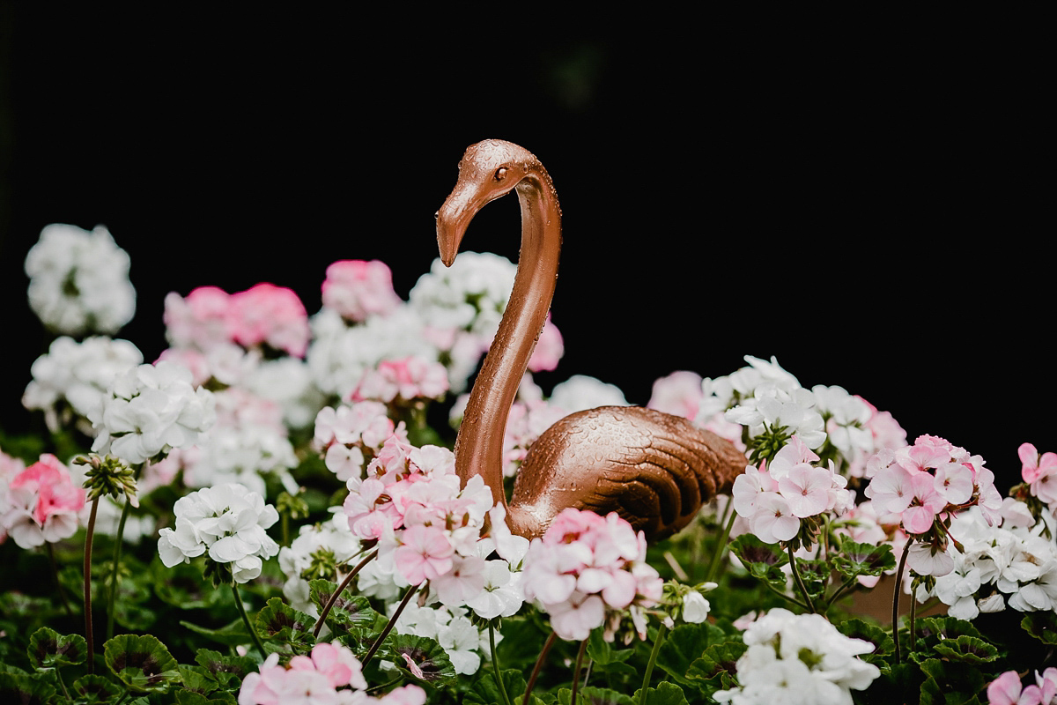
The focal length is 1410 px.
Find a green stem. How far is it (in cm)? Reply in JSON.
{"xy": [89, 586], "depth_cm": 122.0}
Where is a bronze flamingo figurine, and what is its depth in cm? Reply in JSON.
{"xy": [580, 441], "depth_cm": 140.6}
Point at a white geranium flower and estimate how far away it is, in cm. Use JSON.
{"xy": [151, 413], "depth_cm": 129.7}
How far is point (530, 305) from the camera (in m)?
1.371
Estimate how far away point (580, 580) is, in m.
1.005
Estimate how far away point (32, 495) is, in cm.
131.6
